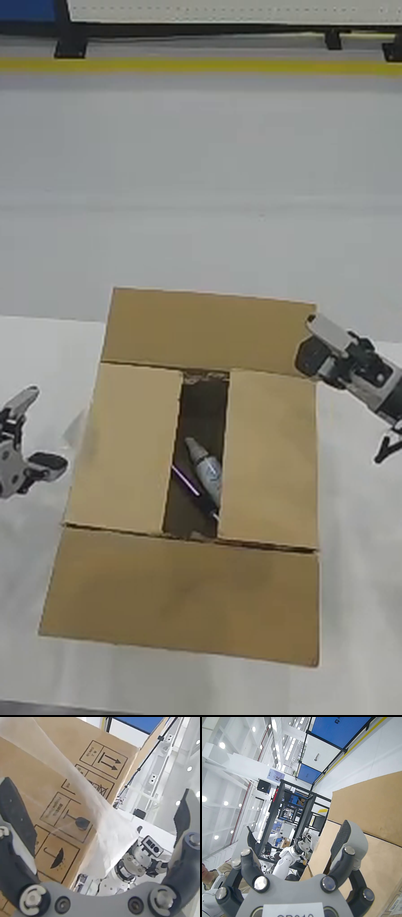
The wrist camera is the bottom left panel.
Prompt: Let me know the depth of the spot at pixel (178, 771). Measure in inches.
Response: Approximately 253.9 in

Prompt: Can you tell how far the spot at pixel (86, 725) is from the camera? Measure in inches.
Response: Approximately 7.7 in

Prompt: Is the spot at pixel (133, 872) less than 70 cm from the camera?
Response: Yes

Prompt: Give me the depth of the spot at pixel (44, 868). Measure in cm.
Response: Approximately 16.0 cm

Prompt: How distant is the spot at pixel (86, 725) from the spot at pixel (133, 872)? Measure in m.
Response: Approximately 0.414 m

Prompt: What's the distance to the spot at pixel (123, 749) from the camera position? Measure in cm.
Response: Approximately 19.5 cm

